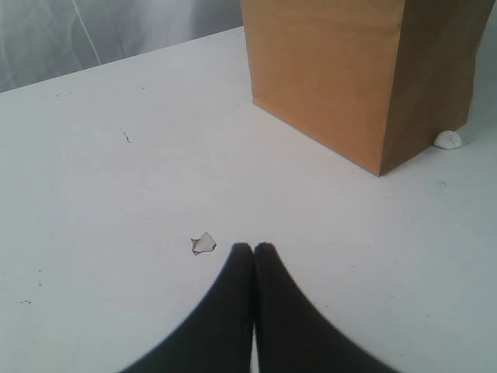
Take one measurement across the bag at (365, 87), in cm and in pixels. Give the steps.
Physical size ≈ 23.7 cm
Endpoints: (251, 87), (473, 87)
Apparent size = 473 - 251 = 222 px
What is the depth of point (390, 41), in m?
0.279
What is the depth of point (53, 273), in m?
0.318
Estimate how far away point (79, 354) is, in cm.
25.7
